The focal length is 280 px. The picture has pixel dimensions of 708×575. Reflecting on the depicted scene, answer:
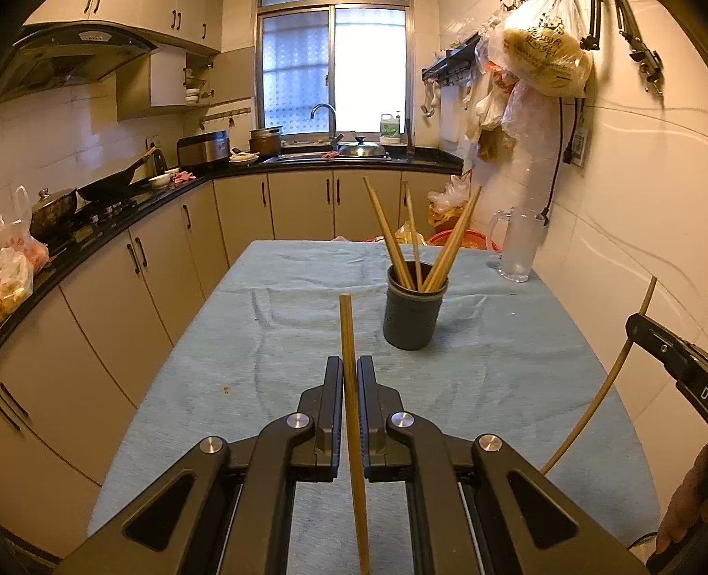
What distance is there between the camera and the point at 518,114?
1.839ft

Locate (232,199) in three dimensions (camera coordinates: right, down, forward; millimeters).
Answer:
(-712, -520, 1492)

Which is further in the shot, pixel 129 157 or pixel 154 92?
pixel 129 157

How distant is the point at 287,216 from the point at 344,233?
13.65 inches

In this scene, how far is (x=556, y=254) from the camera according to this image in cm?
64.0

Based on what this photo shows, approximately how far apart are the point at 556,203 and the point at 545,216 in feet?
0.17

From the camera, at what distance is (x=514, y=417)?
279 mm

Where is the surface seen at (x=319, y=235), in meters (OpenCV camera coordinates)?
(-0.201, -0.304, 1.626)

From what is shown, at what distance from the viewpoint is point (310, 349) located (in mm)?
380

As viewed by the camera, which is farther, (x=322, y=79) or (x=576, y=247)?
(x=322, y=79)

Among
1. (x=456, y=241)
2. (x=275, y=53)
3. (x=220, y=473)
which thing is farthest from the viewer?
(x=275, y=53)

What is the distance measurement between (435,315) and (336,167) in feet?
4.12

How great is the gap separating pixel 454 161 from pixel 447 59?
615mm

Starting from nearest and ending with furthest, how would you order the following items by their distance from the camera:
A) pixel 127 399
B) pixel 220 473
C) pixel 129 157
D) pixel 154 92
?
pixel 220 473 → pixel 127 399 → pixel 154 92 → pixel 129 157

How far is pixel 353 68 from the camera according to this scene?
158.0cm

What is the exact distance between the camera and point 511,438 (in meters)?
0.26

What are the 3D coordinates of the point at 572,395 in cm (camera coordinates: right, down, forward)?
(31.4, 15.3, 29.1)

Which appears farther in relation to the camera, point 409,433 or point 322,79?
point 322,79

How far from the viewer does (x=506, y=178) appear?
2.969 feet

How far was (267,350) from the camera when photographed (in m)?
0.37

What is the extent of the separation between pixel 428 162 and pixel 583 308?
1.18m

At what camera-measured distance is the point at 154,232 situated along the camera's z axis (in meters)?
0.96

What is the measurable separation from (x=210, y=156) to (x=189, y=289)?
766mm
